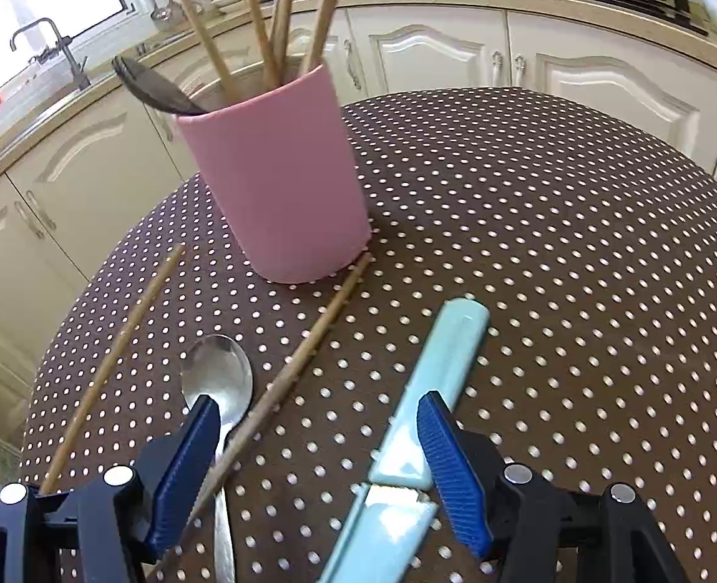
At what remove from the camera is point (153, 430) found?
0.602 feet

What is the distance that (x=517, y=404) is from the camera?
161 millimetres

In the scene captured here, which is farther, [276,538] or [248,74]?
[248,74]

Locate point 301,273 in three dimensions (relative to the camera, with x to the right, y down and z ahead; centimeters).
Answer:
(-3.4, -1.1, 22.8)

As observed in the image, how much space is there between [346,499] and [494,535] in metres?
0.102

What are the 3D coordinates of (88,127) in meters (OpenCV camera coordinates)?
(-0.669, -0.429, 0.737)

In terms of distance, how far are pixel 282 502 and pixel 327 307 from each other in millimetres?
110

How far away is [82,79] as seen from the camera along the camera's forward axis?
908mm

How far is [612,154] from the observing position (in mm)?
256

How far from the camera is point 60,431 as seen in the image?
0.186 m

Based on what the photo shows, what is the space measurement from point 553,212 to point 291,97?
0.177 metres

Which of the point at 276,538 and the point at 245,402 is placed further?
the point at 245,402

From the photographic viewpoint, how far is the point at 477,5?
527mm

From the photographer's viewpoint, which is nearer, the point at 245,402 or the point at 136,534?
the point at 136,534

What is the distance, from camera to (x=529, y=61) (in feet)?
1.790

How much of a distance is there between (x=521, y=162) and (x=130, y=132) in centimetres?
97.5

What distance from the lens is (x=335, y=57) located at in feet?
2.870

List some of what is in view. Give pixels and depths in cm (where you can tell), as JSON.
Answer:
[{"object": "pale-blue sheathed knife", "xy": [401, 466]}, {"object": "steel spoon", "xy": [220, 379], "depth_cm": 19.3}, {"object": "dotted brown tablecloth", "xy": [566, 291], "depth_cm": 19.0}]
